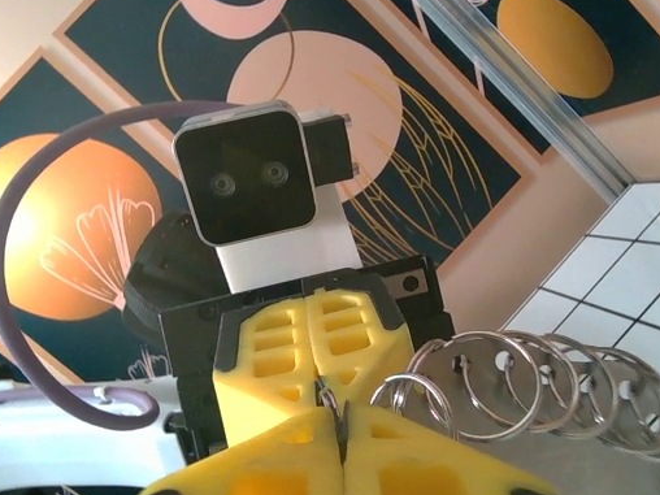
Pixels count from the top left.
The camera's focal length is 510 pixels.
Roughly how far is the point at column 381, row 125 from the point at column 266, row 192 in the actual scene? Reply in plain English.
Answer: Taking depth into account, the point at column 381, row 125 and the point at column 266, row 192 are 60.0 cm apart.
Depth comparison between the point at column 381, row 125 and the point at column 265, row 130: which is farther? Reply in plain English.
Answer: Seen from the camera, of the point at column 381, row 125 and the point at column 265, row 130 the further one is the point at column 381, row 125.
is the point at column 131, row 318 closer than 40 cm to the camera
Return a boolean.
Answer: True
Report the depth value at the point at column 394, row 395. Reply in plain English.
Answer: The distance from the camera to the point at column 394, row 395 is 11.6 cm.
Can you estimate how far the point at column 202, row 451 is from the point at column 265, row 130? Reply in plain English.
Answer: Measured in 3D, the distance from the point at column 265, row 130 to the point at column 202, row 451 is 11.5 cm.
what depth is the point at column 251, row 216 at
Reply in plain English.
Answer: From the lens, the point at column 251, row 216 is about 17.7 cm away.
Depth to the point at column 266, row 192, please. Reply in plain English.
Answer: The point at column 266, row 192 appears at a camera distance of 17.5 cm.
